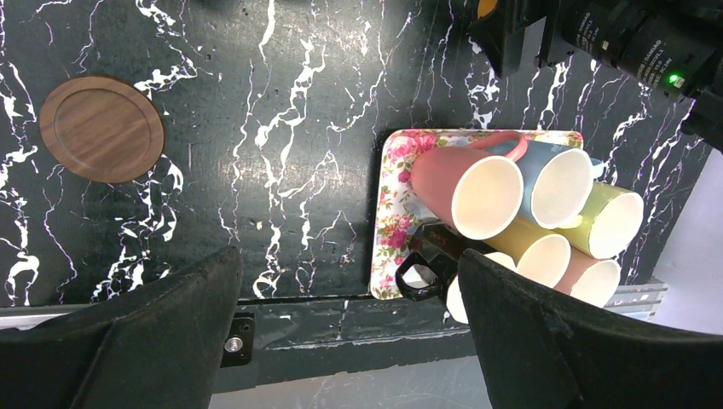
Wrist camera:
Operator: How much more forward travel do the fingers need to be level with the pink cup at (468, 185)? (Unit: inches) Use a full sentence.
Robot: The pink cup at (468, 185) lies ahead of the gripper tips, along the gripper axis, by 5.9 inches.
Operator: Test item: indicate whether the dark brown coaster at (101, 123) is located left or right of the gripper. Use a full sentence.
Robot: To grasp the dark brown coaster at (101, 123), the jaws have to slide left.
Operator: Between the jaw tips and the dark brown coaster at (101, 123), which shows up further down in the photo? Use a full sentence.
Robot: The jaw tips are further down in the photo.
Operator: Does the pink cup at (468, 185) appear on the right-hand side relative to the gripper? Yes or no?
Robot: Yes
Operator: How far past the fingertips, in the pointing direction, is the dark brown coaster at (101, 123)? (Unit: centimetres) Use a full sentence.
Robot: The forward distance from the fingertips along the gripper's pointing direction to the dark brown coaster at (101, 123) is 16.5 centimetres.
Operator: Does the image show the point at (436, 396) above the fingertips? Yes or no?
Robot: No.
